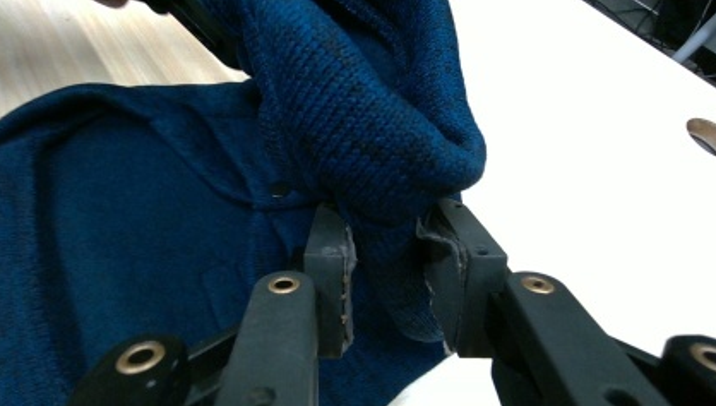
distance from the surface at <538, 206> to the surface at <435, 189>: 19.0 cm.
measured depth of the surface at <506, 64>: 32.7 cm.
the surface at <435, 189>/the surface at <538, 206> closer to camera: The surface at <435, 189>.
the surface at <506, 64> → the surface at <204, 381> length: 34.2 cm.
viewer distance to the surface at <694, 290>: 23.1 cm.
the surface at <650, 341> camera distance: 20.6 cm.
